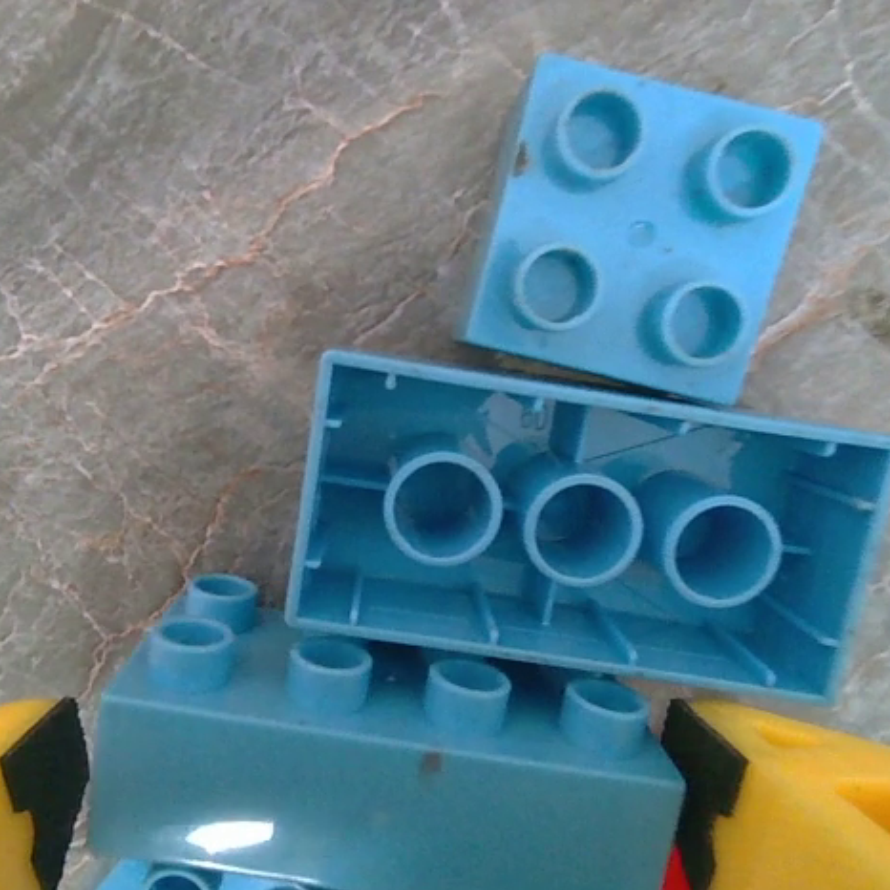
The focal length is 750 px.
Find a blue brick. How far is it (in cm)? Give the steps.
Position in the image: (648, 205)
Opposite edges: (603, 375), (675, 85)
Size in the image = sqrt((675 - 603)^2 + (375 - 85)^2) = 299 px
Actual size ≈ 3.1 cm
Distance from the camera = focal length * actual size / size in the image = 750 * 3.1 / 299 = 7.8 cm
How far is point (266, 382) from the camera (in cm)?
10.4
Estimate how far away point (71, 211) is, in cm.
10.1
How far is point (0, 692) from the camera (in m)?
0.113
